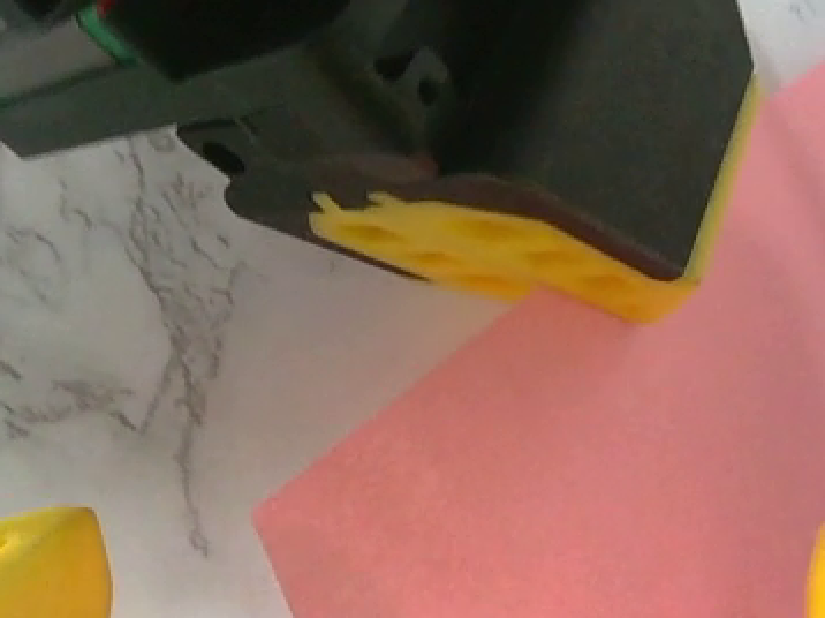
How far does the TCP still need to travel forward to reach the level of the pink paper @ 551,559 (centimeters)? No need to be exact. 4 cm.
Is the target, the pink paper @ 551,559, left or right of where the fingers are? Right.
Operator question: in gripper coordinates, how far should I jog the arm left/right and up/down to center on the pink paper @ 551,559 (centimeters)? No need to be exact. Right by 1 cm / down by 4 cm.
